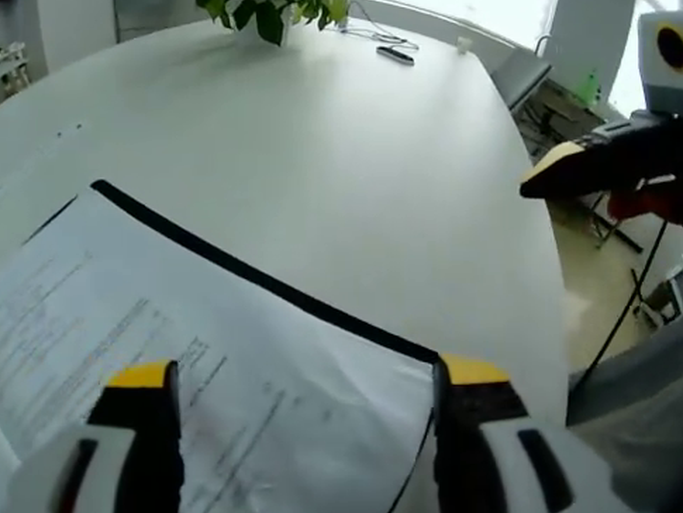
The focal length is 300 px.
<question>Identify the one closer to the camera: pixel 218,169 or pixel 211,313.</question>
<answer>pixel 211,313</answer>
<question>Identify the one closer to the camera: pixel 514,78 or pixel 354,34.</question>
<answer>pixel 514,78</answer>
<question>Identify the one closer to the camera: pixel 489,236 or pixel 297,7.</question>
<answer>pixel 489,236</answer>
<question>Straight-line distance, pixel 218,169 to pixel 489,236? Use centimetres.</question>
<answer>25.0 centimeters</answer>
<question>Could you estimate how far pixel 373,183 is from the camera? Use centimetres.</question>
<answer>26.2 centimeters</answer>
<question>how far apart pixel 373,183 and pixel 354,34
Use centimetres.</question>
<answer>88.8 centimeters</answer>
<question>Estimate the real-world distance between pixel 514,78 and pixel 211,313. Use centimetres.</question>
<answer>92.5 centimeters</answer>
